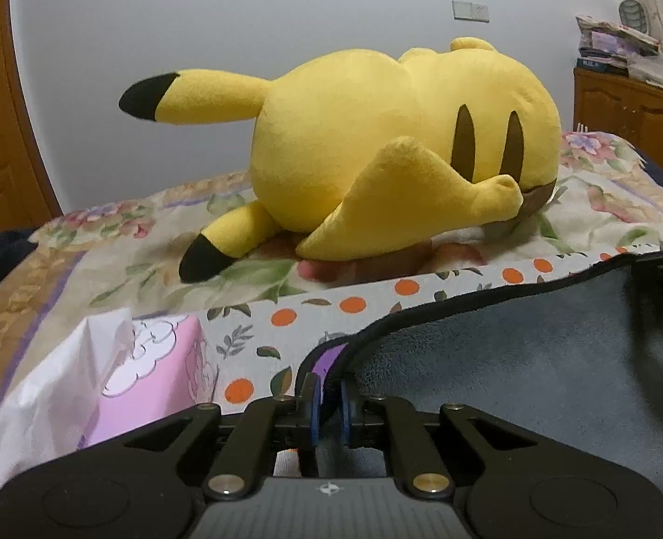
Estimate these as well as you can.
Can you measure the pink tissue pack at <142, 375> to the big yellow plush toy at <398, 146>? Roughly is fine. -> 9 inches.
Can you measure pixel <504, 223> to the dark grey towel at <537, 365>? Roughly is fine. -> 10 inches.
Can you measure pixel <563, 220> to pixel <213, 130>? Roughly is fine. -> 51 inches.
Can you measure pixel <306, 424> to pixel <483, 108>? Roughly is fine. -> 14 inches.
